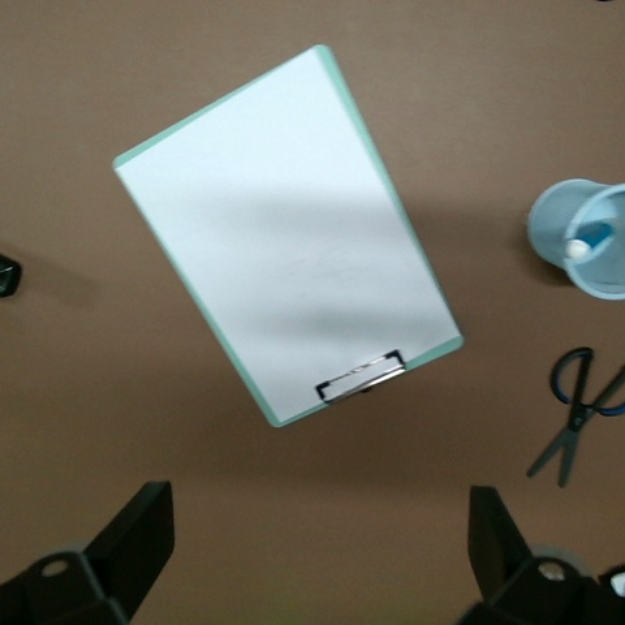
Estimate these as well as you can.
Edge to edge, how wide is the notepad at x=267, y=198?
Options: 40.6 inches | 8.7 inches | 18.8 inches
8.7 inches

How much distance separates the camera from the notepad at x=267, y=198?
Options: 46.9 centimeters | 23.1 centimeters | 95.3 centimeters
46.9 centimeters

